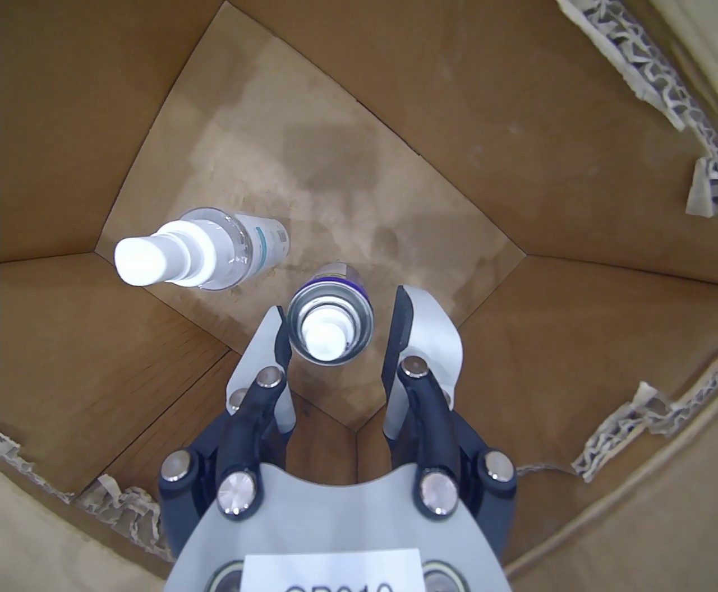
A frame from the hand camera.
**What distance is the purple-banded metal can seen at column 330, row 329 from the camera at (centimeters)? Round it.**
approx. 10 centimeters

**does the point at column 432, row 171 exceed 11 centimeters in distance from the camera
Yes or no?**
yes

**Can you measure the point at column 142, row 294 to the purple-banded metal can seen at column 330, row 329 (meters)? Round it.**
approx. 0.21 meters

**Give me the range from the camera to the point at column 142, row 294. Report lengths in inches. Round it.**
approx. 9 inches

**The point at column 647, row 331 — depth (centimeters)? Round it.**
approx. 11 centimeters

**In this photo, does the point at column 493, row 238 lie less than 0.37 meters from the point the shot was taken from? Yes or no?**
yes

